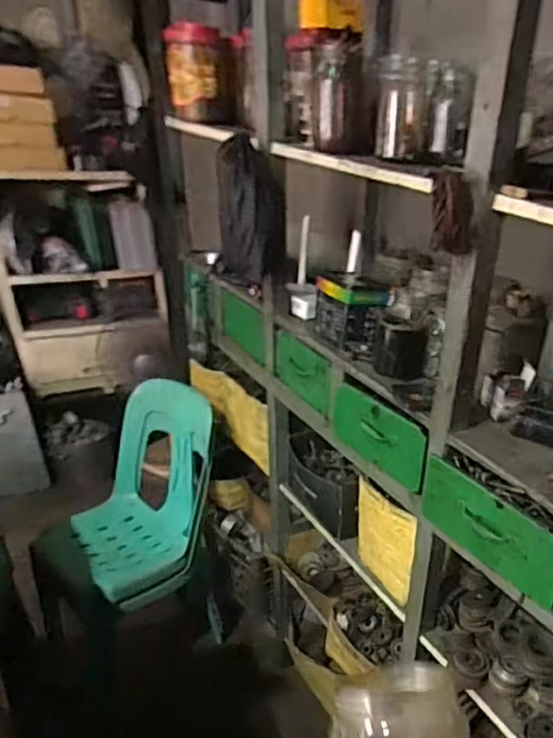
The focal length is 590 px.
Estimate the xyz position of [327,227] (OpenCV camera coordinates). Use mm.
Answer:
(148, -322, 1623)

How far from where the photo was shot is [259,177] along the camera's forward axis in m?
1.285

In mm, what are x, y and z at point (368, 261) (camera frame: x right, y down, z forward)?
(237, -233, 1515)

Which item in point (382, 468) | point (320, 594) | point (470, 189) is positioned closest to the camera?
point (470, 189)

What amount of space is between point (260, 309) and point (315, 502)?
473 millimetres

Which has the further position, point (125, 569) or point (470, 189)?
point (125, 569)

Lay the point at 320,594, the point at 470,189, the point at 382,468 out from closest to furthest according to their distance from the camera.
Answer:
the point at 470,189 → the point at 382,468 → the point at 320,594

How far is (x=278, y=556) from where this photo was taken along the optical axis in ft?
5.498

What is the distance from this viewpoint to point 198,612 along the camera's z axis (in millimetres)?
2024

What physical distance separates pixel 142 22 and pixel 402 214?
81.3 cm

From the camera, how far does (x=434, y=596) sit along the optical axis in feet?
3.306

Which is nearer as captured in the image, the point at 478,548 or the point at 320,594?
the point at 478,548

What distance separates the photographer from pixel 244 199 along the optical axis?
128.1 centimetres

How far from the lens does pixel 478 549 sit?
2.611ft

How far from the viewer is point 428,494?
2.906ft

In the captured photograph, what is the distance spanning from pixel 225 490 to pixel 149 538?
288mm

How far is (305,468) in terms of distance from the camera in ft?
4.885

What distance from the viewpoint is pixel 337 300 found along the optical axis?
120.9 cm

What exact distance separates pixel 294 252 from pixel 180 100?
0.437 metres

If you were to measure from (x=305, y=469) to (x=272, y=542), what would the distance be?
395mm

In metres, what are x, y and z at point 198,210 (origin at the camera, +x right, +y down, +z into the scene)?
(-0.192, -0.409, 1.962)

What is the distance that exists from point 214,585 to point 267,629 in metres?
0.282
